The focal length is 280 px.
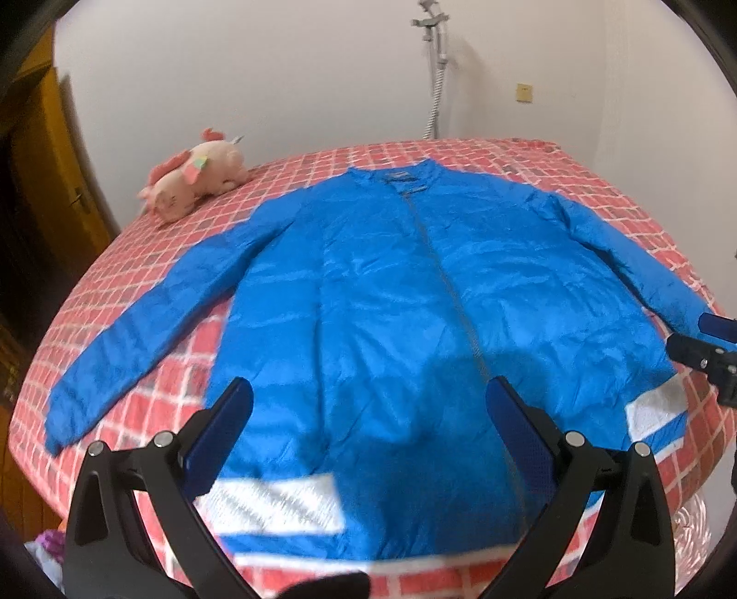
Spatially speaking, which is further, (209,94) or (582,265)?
(209,94)

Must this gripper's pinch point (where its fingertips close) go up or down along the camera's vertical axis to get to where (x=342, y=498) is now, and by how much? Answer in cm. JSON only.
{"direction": "down", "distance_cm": 8.3}

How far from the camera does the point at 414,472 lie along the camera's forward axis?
0.493 ft

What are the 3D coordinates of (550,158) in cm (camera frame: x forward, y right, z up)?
(60.8, 52.3, 41.4)

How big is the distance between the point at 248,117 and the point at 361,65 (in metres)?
0.530

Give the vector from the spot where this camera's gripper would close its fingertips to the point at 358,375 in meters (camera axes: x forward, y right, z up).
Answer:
(0.077, -0.007, -0.019)

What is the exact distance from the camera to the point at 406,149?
0.687 meters

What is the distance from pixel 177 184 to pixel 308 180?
0.325m

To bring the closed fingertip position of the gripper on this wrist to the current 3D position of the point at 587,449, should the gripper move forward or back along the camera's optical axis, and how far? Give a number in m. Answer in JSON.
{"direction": "back", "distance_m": 0.077}

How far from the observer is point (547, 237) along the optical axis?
31.6 cm

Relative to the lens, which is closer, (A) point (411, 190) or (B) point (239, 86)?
(A) point (411, 190)

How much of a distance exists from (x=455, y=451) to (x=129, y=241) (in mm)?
853

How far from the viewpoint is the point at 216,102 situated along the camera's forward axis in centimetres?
87.7

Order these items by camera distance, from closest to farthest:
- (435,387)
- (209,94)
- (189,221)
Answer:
(435,387) < (189,221) < (209,94)

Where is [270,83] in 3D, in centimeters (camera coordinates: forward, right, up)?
(85.9, -40.6, 91.1)

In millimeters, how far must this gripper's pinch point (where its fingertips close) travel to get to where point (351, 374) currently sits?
81

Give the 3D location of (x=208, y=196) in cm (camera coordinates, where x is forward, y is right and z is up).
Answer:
(64.6, -43.5, 29.3)

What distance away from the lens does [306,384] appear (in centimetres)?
20.4

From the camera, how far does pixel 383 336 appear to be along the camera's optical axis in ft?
0.754

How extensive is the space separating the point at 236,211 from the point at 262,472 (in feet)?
1.670

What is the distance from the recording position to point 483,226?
349 millimetres

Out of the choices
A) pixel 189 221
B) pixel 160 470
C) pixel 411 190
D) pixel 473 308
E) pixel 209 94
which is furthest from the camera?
pixel 209 94

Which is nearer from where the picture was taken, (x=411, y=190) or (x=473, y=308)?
(x=473, y=308)

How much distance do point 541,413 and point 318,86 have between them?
1.257 metres

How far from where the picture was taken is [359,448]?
168 mm

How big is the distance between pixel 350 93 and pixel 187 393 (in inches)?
46.32

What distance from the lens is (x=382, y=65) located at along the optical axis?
2.727ft
